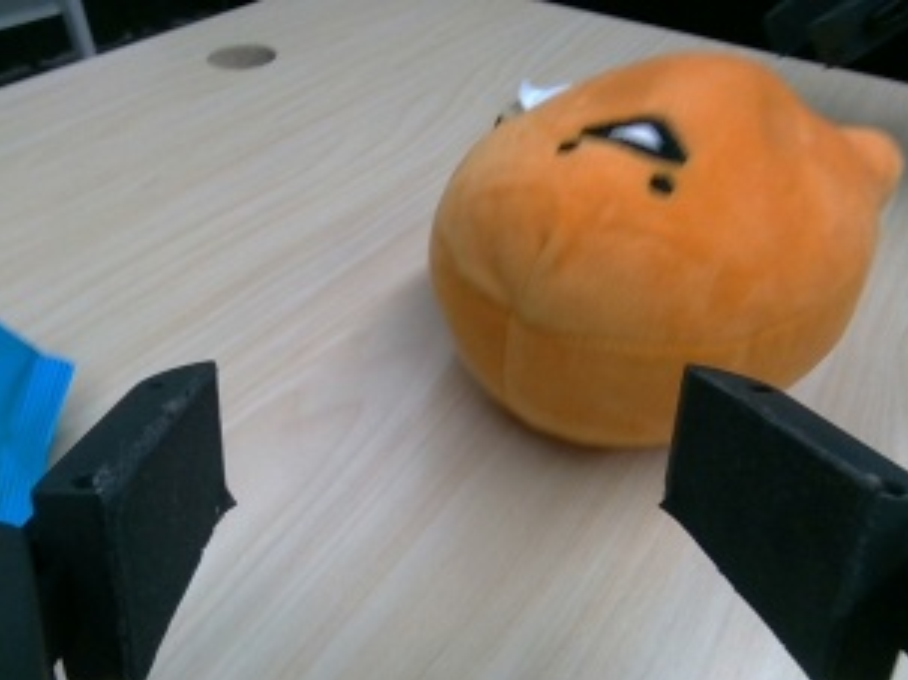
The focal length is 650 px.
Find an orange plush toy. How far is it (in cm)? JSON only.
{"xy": [657, 220], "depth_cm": 15.4}
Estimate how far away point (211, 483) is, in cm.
9.4
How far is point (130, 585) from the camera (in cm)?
6.8
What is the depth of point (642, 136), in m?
0.162
